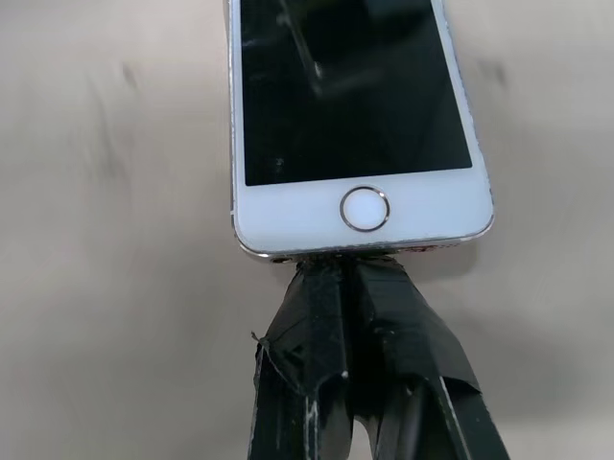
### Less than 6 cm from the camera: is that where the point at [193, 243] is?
No

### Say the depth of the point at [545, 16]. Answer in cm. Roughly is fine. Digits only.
11

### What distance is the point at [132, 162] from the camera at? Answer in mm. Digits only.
107

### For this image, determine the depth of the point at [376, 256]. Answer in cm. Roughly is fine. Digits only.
9

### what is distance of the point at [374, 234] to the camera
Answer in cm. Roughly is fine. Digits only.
8

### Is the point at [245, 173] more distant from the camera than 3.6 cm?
Yes

